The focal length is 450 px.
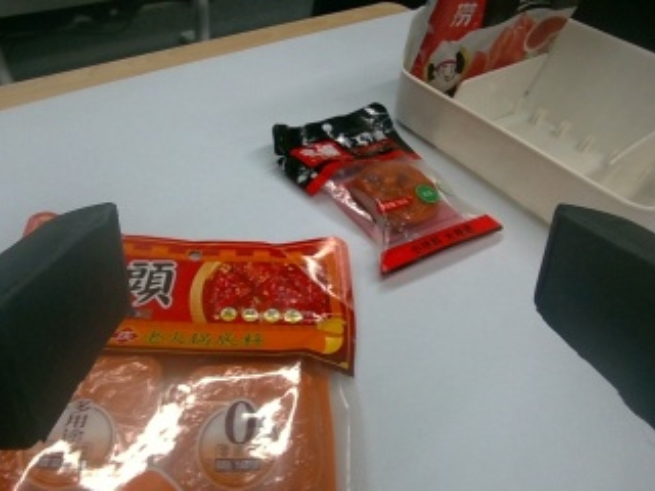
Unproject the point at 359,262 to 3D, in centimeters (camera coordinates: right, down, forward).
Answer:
(2.0, 1.1, 28.7)

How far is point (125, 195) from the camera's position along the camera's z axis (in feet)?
0.978

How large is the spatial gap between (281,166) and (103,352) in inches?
7.52

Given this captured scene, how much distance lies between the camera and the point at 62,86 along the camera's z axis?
0.404m

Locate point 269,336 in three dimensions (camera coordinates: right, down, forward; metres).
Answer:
(-0.030, 0.047, 0.227)

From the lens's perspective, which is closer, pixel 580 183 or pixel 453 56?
pixel 580 183

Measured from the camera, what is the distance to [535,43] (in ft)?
1.267

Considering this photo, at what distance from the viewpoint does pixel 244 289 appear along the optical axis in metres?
0.252

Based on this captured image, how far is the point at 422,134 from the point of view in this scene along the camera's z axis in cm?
38.4

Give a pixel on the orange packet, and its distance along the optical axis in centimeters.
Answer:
[234,297], 24.6 centimeters

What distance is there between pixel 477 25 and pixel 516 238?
0.553 ft

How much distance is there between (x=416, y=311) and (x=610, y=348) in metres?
0.191

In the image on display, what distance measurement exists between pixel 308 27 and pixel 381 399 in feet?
1.610

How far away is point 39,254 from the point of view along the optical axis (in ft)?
0.214

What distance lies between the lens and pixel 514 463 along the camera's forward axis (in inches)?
8.43

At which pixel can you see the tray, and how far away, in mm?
(529, 168), 319 mm

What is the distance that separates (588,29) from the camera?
0.381 m

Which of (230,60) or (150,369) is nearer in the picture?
(150,369)

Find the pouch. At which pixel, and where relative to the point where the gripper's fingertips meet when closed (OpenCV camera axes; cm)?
(383, 185), offset (4.0, -3.8, 20.5)

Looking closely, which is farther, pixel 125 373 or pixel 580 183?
pixel 580 183
